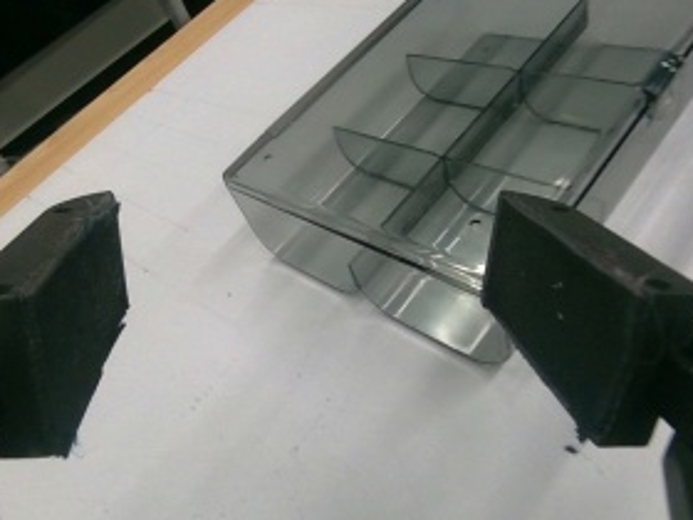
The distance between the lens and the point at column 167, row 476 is 18.7cm.
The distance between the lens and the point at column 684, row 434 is 7.7cm.
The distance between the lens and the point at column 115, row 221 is 10.2cm.
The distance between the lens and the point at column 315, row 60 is 35.0cm.
